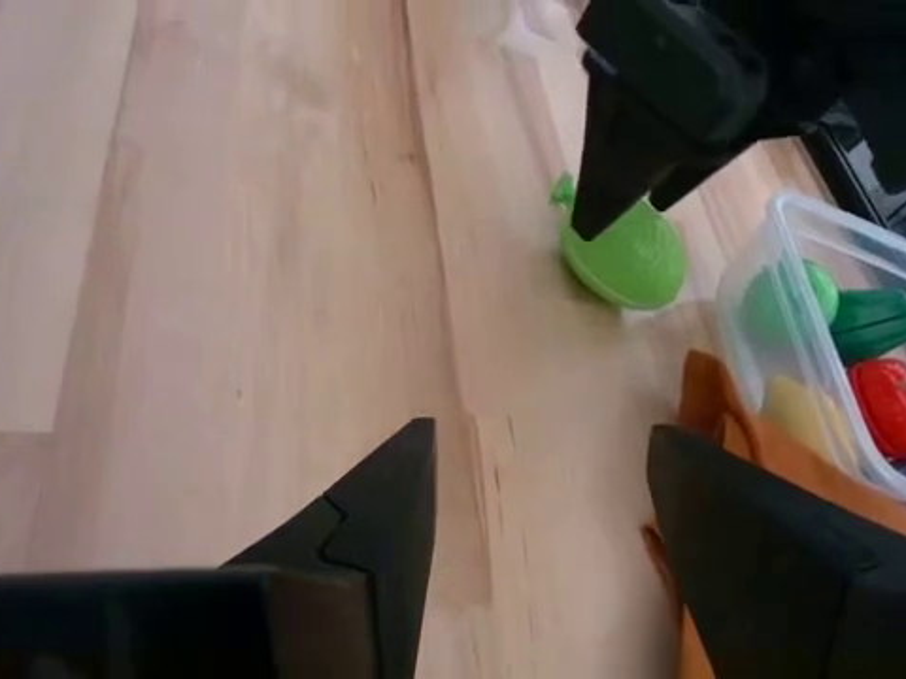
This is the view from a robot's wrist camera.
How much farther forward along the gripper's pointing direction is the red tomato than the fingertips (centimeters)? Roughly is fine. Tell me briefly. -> 19 cm along the approach axis.
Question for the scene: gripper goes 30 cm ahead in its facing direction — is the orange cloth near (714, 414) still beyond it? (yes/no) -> no
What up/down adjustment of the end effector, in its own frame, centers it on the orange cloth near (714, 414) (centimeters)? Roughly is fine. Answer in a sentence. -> The gripper should go 7 cm down.
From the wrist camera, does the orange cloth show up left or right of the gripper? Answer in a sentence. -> Pretty sure it's right.
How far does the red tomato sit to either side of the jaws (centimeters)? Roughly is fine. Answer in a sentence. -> It's 21 cm to the right.
